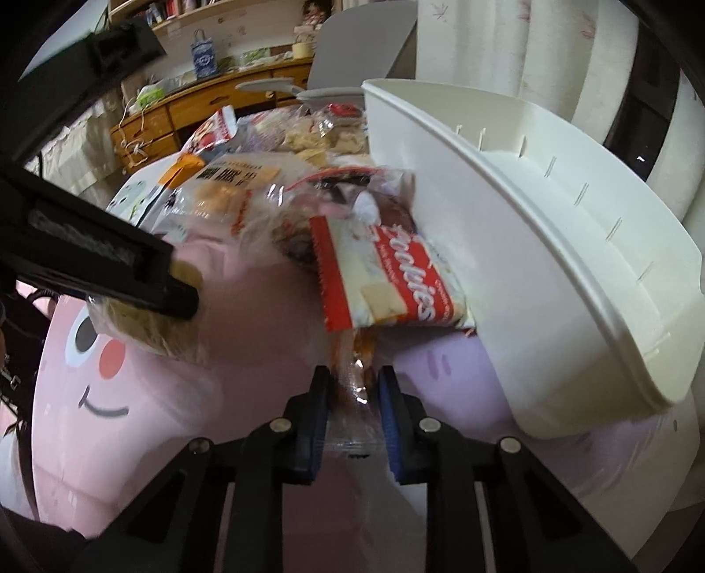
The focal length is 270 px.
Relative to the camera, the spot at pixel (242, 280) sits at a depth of 173mm.
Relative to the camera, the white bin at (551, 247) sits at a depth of 67mm.
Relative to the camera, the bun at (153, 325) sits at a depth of 109mm.
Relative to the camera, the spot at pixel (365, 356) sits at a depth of 111mm.
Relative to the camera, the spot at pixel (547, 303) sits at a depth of 75mm.
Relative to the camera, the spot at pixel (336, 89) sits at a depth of 439mm.
